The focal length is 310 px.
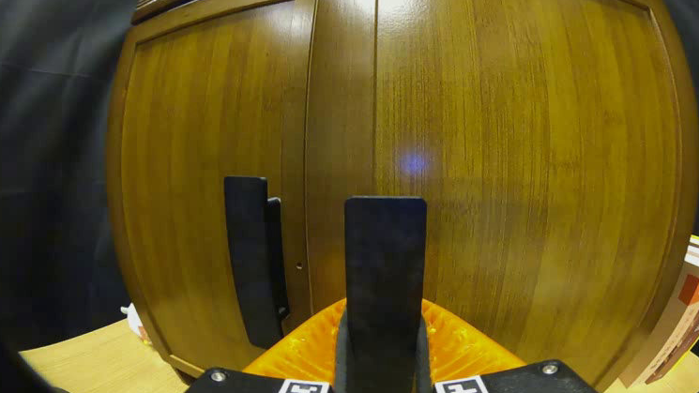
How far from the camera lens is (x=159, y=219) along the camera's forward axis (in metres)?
0.25

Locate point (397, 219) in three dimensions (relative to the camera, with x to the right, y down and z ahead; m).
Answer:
(0.017, 0.010, 0.104)

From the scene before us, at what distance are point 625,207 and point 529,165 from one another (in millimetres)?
80

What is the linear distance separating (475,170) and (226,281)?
0.708 feet

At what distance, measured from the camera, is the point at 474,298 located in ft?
0.51

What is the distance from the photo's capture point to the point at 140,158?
24.3 cm

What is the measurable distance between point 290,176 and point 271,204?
2.3cm

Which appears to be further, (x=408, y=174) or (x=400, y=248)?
(x=408, y=174)

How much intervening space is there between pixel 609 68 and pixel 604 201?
9.6 cm

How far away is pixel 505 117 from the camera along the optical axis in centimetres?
13.8

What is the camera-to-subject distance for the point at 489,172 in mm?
145

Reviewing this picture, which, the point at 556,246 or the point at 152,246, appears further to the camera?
the point at 152,246

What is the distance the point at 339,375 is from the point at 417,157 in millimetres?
119

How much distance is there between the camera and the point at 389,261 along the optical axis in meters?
0.11

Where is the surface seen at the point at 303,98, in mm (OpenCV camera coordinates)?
(-29, -66, 171)

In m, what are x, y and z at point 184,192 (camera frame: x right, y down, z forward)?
(-0.142, 0.000, 0.230)

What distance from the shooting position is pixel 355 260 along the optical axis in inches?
4.25

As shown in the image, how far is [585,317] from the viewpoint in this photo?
0.14m

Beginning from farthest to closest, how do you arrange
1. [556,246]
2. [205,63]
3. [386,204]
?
[205,63]
[556,246]
[386,204]

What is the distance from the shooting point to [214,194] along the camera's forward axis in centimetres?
21.9

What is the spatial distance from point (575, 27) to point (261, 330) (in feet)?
0.96

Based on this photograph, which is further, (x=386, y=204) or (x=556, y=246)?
(x=556, y=246)

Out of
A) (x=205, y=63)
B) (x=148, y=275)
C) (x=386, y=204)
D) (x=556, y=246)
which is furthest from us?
(x=148, y=275)
